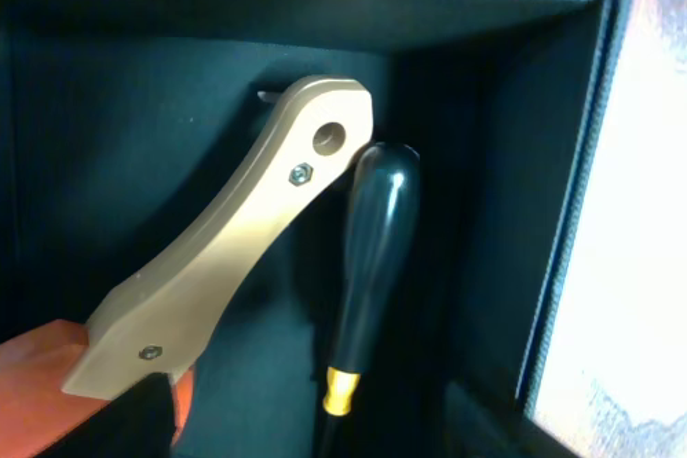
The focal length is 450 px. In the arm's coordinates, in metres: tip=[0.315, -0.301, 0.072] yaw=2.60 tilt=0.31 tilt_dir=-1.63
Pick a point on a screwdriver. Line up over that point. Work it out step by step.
Screwdriver: pixel (384, 197)
Spot straight below the gripper: (333, 317)
Error right in the picture: about 0.014 m
Error up in the picture: about 0.040 m
Picture right, in the arm's axes = (cos(yaw), sin(yaw)) = (cos(2.60), sin(2.60)) = (-0.857, 0.516)
Picture up, in the arm's axes = (-sin(yaw), cos(yaw)) = (-0.516, -0.857)
Move = error right * picture right + error up * picture up = 0.014 * (-0.857, 0.516) + 0.040 * (-0.516, -0.857) = (-0.033, -0.027) m
Target = tip + move = (0.315, -0.301) + (-0.033, -0.027) = (0.282, -0.328) m
Length of the move = sqrt((-0.033)^2 + (-0.027)^2) = 0.043 m
Already lined up (within 0.02 m)? 0.043 >= 0.02, so no
